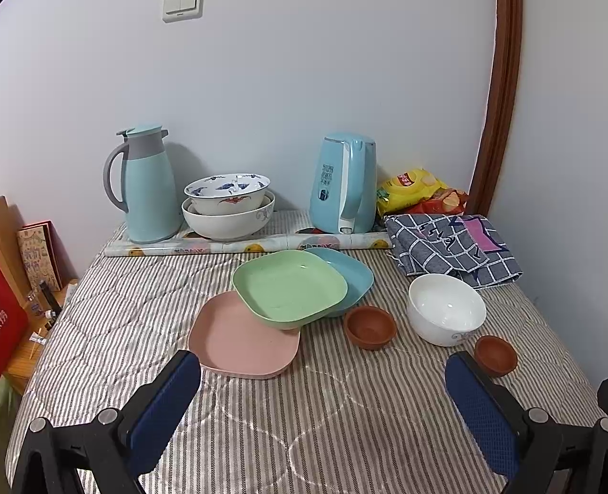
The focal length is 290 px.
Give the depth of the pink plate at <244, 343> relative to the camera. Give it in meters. Around 0.365 m.
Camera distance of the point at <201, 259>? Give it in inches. Around 21.0 in.
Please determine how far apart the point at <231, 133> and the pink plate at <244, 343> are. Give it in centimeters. Around 46.5 cm.
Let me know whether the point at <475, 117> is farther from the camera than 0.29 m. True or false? True.
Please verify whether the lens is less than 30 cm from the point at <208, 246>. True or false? False.
